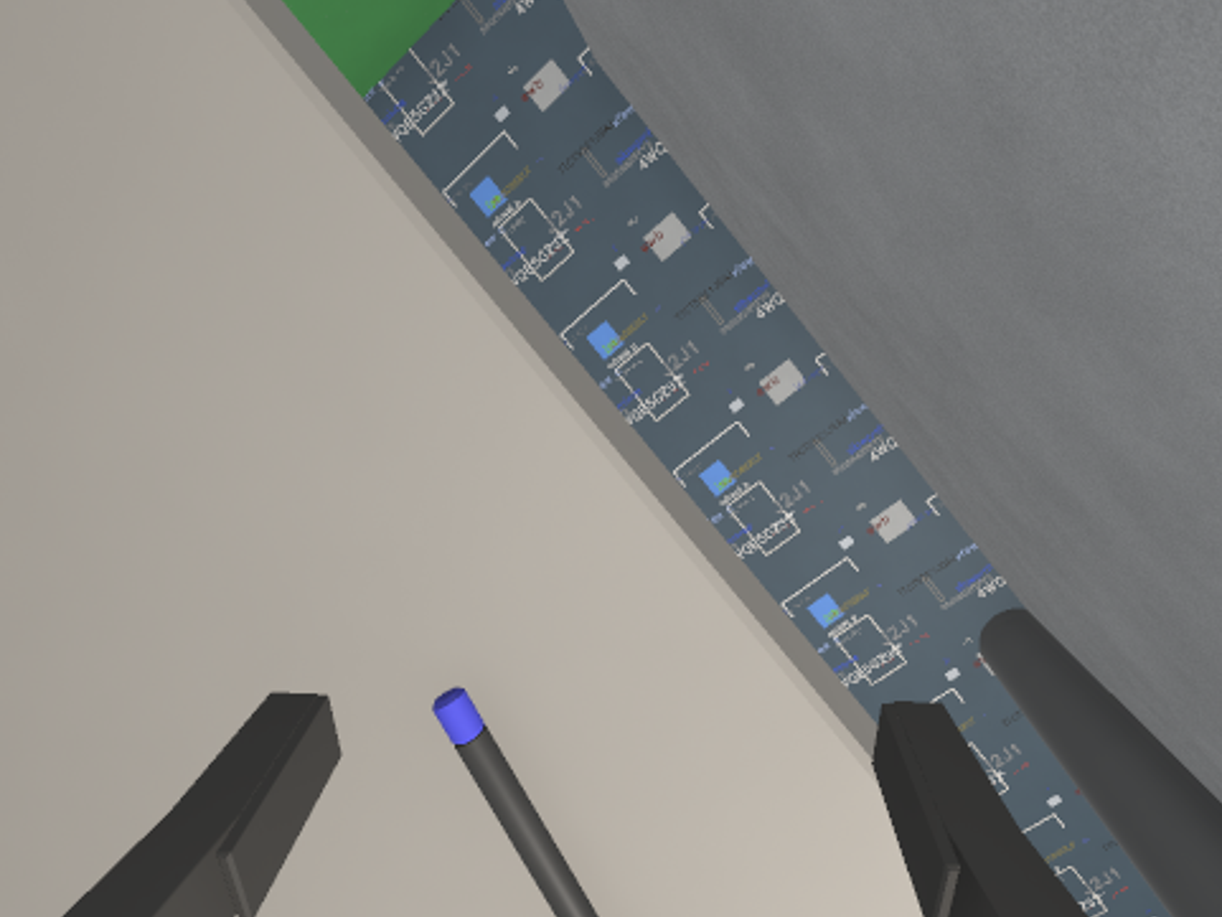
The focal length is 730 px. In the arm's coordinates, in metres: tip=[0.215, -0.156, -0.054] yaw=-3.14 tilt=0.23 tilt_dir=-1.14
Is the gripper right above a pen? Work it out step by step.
Pen: pixel (524, 826)
Where the gripper would land: (620, 679)
Error right in the picture: about -0.019 m
Error up in the picture: about -0.030 m
Picture right, in the arm's axes = (cos(yaw), sin(yaw)) = (cos(-3.14), sin(-3.14)) = (-1.000, -0.002)
Picture up, in the arm's axes = (-sin(yaw), cos(yaw)) = (0.002, -1.000)
Move = error right * picture right + error up * picture up = -0.019 * (-1.000, -0.002) + (-0.030) * (0.002, -1.000) = (0.019, 0.030) m
Goal = tip + move = (0.215, -0.156) + (0.019, 0.030) = (0.234, -0.126) m
Distance to move = sqrt(0.019^2 + 0.030^2) = 0.036 m
Lined up (within 0.02 m)? 0.036 >= 0.02, so no
